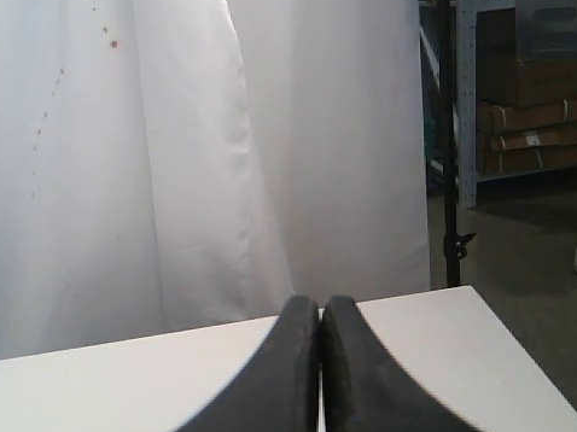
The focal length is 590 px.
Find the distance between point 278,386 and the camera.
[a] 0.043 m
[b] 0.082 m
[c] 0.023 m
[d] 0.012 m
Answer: b
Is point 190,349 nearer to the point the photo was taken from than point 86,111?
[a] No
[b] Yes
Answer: b
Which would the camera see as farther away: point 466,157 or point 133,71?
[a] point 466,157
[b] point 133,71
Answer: a
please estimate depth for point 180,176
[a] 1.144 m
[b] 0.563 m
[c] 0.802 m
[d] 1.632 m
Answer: c
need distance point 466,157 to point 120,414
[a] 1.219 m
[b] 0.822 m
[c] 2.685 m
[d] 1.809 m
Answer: c
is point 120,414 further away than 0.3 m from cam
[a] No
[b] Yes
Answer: b
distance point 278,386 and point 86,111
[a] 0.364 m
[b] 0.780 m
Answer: b
